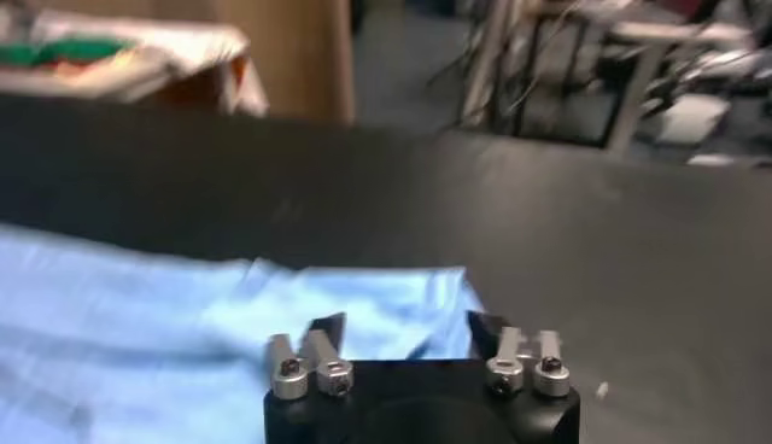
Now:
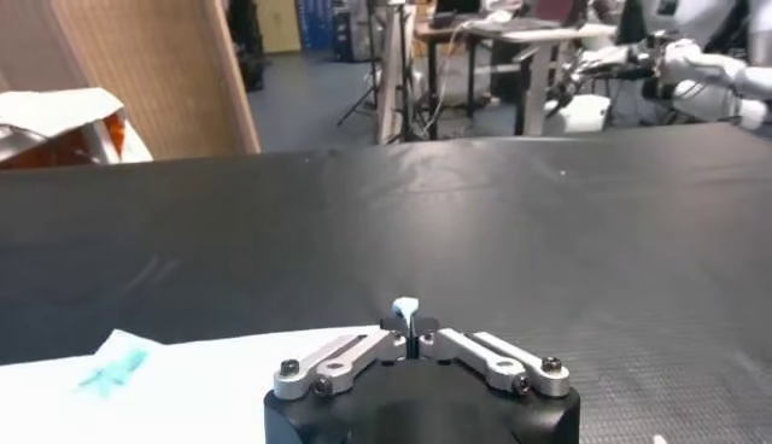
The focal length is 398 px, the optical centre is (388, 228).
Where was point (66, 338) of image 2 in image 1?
[239, 246]
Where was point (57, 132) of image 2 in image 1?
[198, 69]
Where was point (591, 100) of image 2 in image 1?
[701, 106]
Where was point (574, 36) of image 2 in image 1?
[694, 39]
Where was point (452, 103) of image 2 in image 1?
[549, 80]
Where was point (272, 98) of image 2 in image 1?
[370, 45]
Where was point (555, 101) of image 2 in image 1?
[658, 100]
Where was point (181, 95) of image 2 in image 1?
[290, 39]
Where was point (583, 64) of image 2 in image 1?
[695, 69]
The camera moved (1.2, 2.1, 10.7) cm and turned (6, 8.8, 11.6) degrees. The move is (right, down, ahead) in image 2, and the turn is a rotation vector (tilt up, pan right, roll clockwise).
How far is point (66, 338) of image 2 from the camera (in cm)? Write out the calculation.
Match in image 1: (239, 246)
Lens distortion: small
Without the rotation = (239, 246) rotated by (-6, -8.8, -11.6) degrees = (174, 330)
Disparity in x = 174 - 66 = 108 px
Pixels from centre = 174 - 388 = -214 px
Depth = (focal length * move right - pixels from centre * move ahead) / disparity = (398 * 1.2 - (-214) * 10.7) / 108 = (477.6 - (-2289.8)) / 108 = 2767.4 / 108 = 25.6 cm
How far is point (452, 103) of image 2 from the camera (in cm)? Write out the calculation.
Match in image 1: (549, 80)
Lens distortion: small
Without the rotation = (549, 80) rotated by (-6, -8.8, -11.6) degrees = (452, 110)
Disparity in y = 110 - 103 = 7 px, too small to triangulate
Depth: about 345.9 cm
